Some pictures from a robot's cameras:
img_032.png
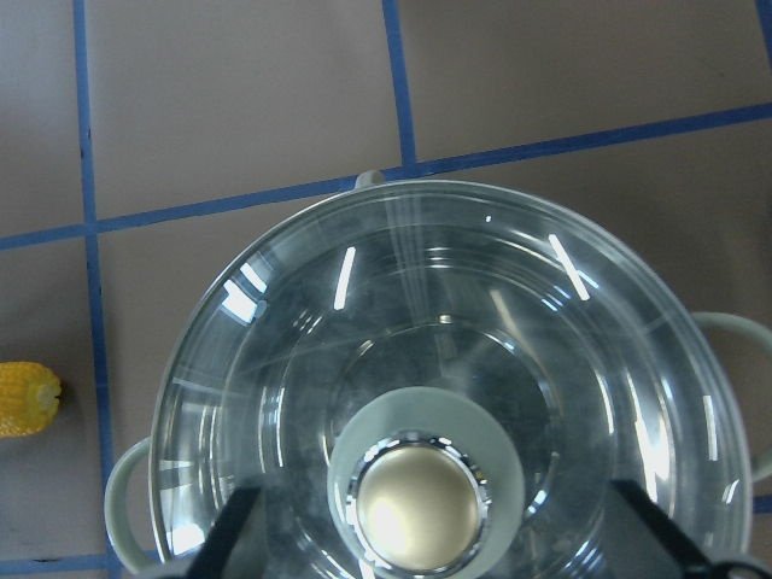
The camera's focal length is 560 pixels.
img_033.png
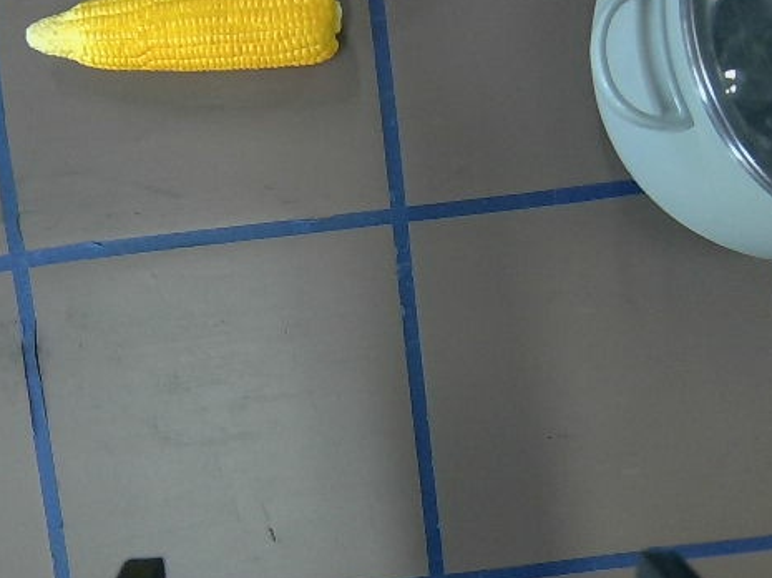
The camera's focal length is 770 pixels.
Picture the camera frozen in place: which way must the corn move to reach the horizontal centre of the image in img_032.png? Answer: right
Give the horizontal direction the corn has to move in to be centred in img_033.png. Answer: right
